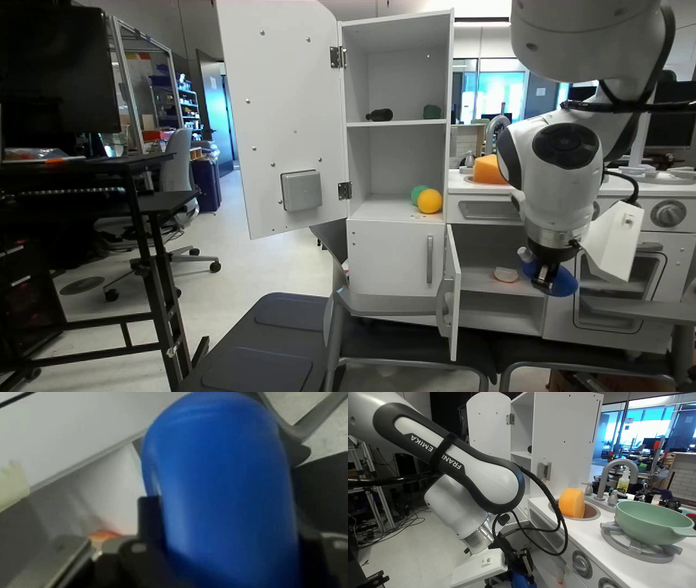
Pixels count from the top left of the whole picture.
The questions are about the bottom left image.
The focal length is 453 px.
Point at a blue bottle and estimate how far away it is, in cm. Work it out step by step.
Pixel: (227, 500)
Endpoints: (161, 517), (292, 499)
Span in pixels = √((292 - 161)² + (517 - 499)²) = 132 px
Physical span ≈ 4.1 cm
Depth = focal length · physical span / span in pixels = 453 · 4.1 / 132 = 14.1 cm
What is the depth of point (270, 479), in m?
0.137
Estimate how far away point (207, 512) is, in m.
0.133
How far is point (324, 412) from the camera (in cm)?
53.2
